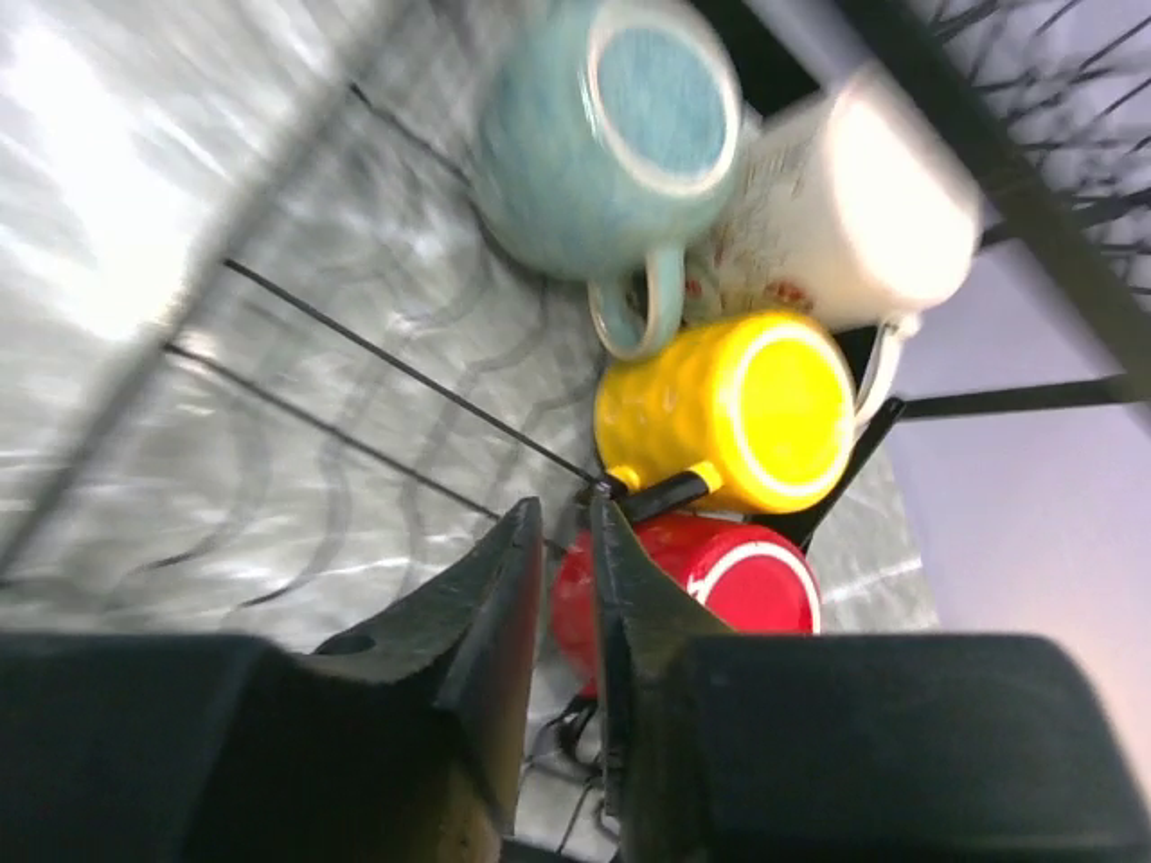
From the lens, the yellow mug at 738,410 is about 0.27 meters away.
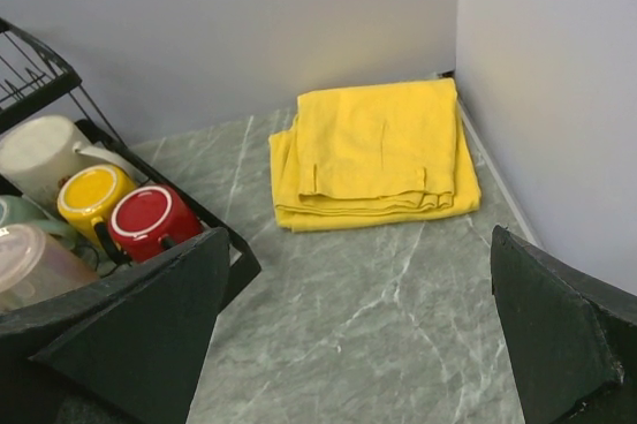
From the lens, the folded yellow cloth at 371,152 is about 0.65 meters away.
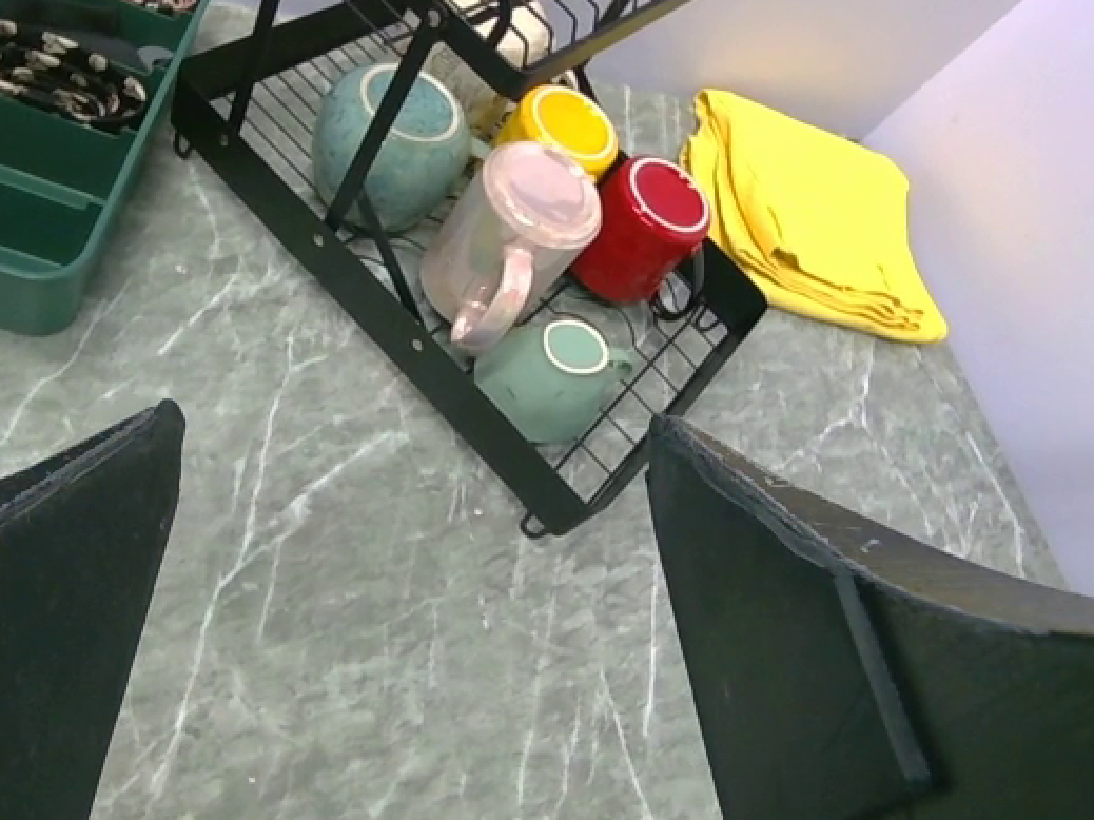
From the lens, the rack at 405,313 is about 0.52 meters away.
